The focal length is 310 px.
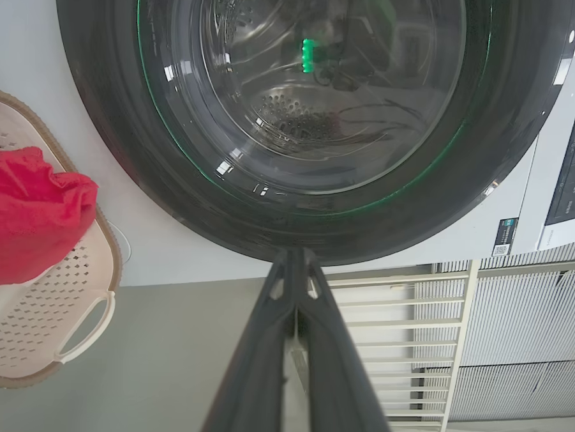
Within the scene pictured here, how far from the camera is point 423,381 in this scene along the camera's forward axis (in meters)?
1.981

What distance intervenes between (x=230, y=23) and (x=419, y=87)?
23.6cm

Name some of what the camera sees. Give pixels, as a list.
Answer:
- door (109,130)

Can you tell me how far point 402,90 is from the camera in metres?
0.373

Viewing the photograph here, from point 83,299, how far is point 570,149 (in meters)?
0.725

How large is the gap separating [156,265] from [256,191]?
0.720 ft

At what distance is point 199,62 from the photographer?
15.38 inches

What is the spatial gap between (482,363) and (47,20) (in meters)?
2.414

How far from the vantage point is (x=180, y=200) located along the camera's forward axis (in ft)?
1.371

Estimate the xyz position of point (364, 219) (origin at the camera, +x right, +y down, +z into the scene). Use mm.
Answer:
(106, 5, 424)

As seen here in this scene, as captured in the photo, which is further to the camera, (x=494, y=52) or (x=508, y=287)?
(x=508, y=287)

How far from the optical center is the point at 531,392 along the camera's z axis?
1.876 meters

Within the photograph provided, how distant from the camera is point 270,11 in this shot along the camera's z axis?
14.36 inches

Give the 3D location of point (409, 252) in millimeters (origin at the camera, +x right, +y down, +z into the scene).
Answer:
(180, 55, 453)

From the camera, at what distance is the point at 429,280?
5.525 feet

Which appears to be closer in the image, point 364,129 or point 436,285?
point 364,129

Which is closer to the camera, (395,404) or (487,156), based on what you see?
(487,156)

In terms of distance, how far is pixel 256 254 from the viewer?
0.442 metres
